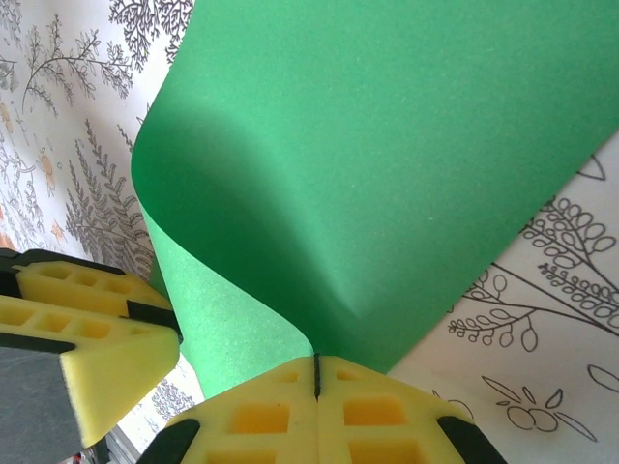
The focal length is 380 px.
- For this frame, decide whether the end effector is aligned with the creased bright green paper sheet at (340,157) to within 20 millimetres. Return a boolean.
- False
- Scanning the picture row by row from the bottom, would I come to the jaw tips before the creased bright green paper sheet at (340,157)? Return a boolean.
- True
